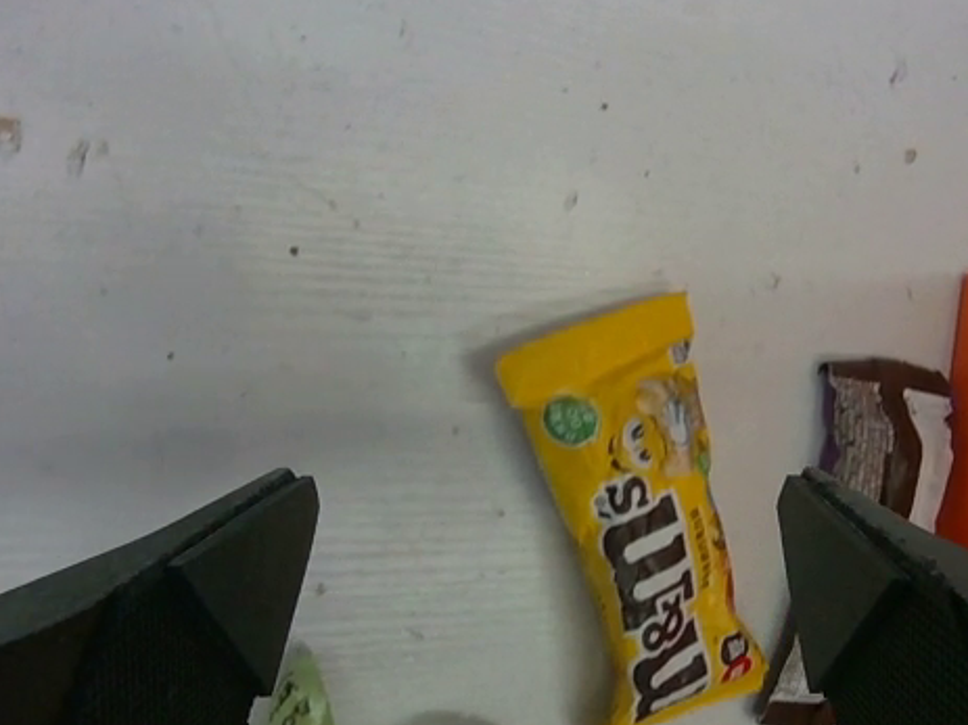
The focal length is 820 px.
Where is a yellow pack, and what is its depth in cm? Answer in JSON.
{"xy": [603, 389], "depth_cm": 22.2}
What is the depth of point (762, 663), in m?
0.261
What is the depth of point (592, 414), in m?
0.219
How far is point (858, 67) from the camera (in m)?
0.266
